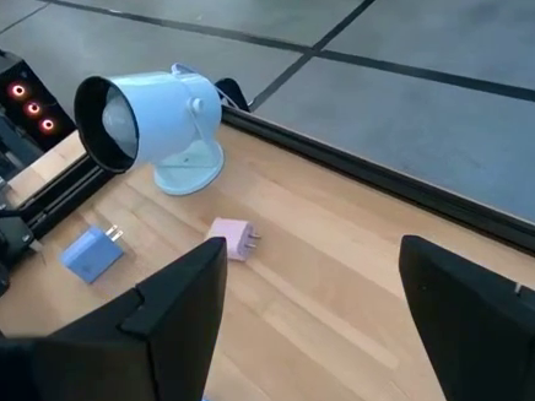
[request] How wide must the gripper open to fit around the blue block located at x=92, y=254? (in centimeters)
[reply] 5.5 cm
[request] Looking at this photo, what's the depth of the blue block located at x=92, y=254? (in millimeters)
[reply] 470 mm
